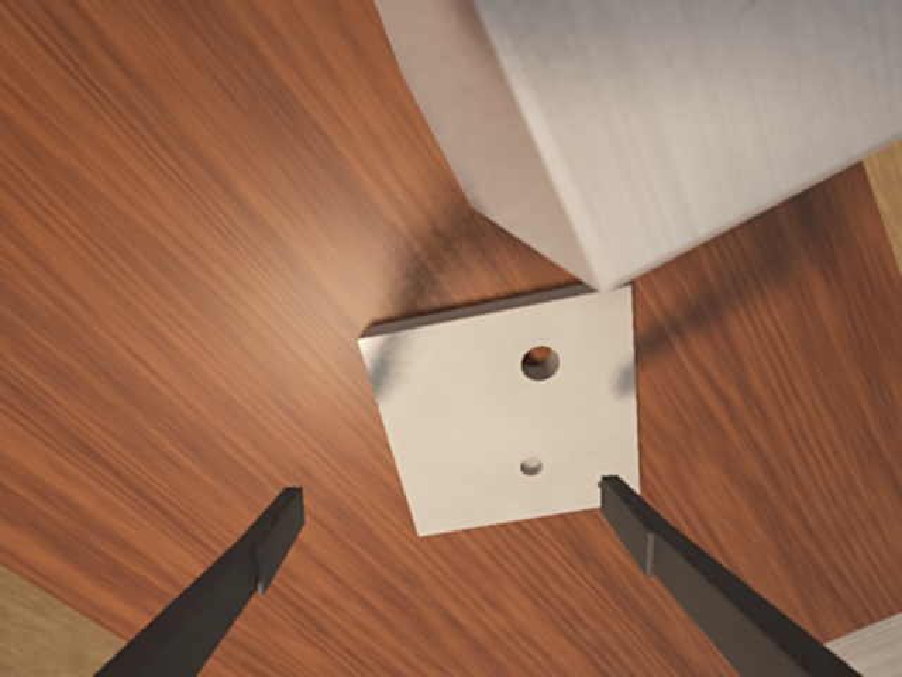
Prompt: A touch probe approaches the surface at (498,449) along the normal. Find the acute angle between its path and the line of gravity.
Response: Around 0°

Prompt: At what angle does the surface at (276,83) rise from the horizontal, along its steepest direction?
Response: Around 0°

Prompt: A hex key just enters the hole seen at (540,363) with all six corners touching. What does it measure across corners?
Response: Around 0.019 m

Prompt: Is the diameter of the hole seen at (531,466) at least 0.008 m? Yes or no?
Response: Yes

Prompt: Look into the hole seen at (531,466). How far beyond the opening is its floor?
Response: Around 0.007 m

